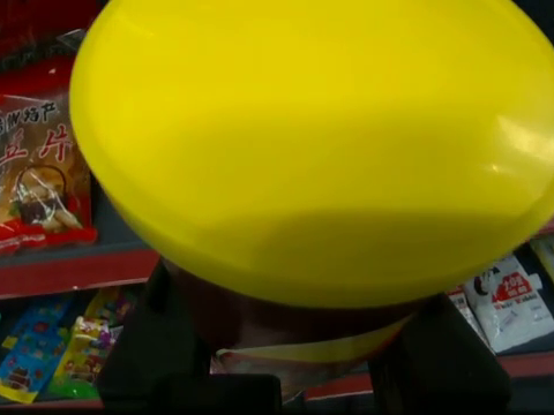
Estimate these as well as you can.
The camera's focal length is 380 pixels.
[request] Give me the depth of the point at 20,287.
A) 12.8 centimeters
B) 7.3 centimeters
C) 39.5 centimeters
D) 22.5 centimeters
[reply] C
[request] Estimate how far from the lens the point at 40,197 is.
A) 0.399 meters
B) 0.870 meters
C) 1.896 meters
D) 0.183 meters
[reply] A
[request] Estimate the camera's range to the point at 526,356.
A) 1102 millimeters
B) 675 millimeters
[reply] B
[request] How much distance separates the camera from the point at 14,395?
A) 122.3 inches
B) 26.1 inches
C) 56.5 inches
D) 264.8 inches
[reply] B
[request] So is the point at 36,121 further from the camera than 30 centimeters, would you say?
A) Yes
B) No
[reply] A
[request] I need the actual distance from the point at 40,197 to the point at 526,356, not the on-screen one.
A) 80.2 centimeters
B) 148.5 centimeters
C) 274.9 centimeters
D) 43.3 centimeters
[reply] A
